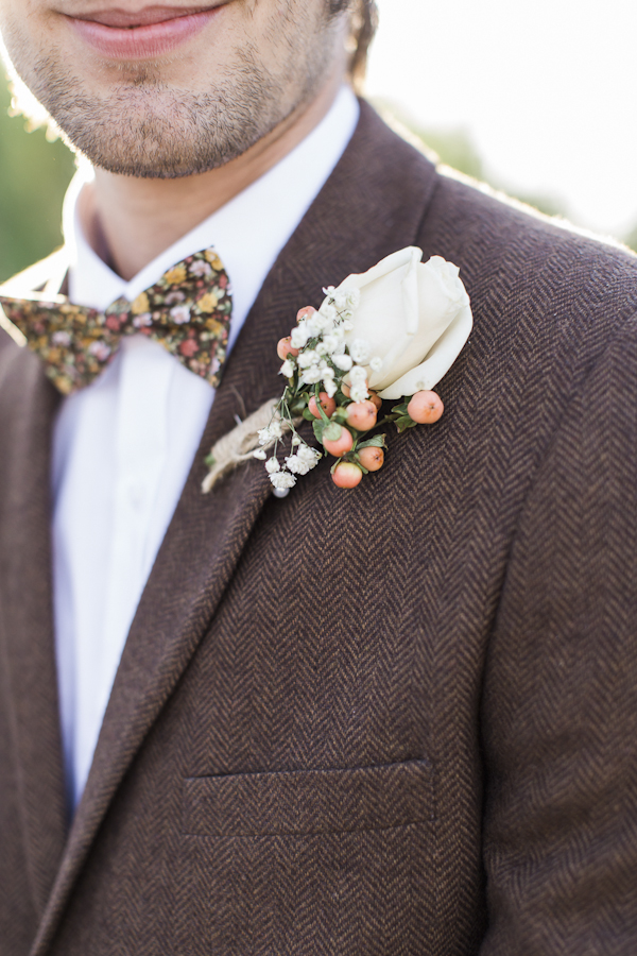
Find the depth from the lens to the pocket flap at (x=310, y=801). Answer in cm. 40 cm
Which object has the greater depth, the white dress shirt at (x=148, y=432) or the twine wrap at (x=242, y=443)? the white dress shirt
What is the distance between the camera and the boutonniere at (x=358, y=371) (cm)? 39 cm
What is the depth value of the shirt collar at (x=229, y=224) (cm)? 49 cm
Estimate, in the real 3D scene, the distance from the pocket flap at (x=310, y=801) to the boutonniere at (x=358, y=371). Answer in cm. 16 cm
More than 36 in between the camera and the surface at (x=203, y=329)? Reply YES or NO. NO
